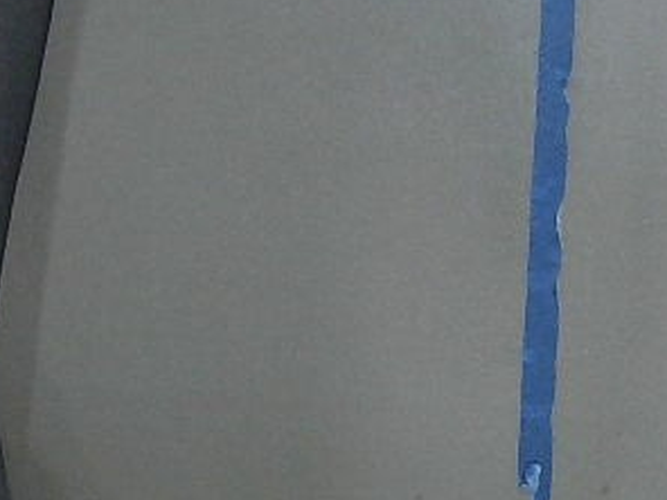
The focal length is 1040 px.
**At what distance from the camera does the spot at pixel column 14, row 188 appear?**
Roughly 12.5 in.

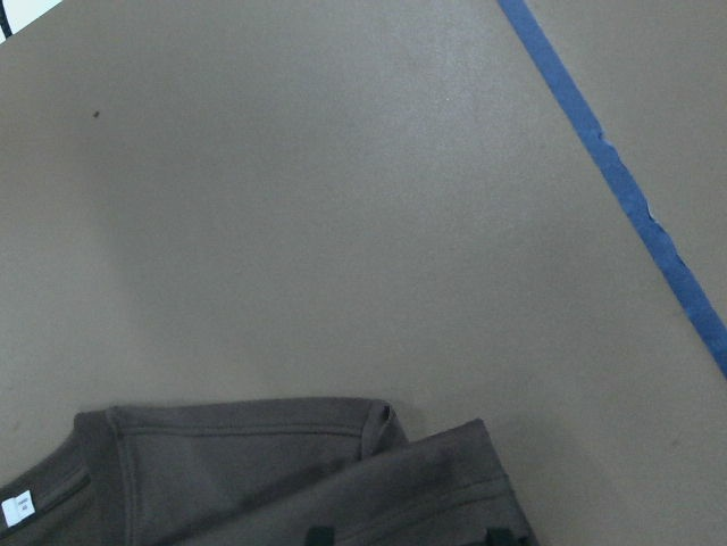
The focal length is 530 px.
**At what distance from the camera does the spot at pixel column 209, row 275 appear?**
Roughly 10.3 in.

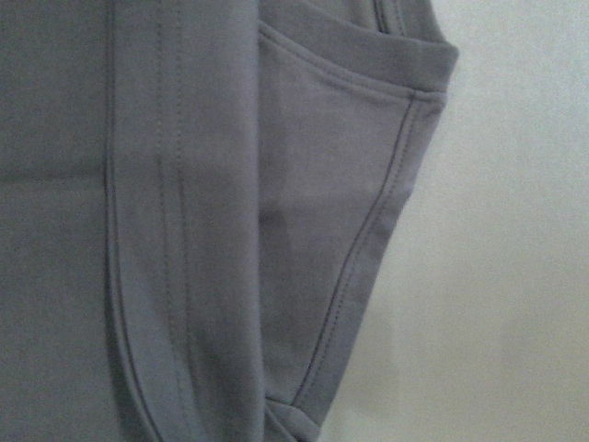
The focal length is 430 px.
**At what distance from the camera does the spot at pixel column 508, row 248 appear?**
Roughly 7.1 in.

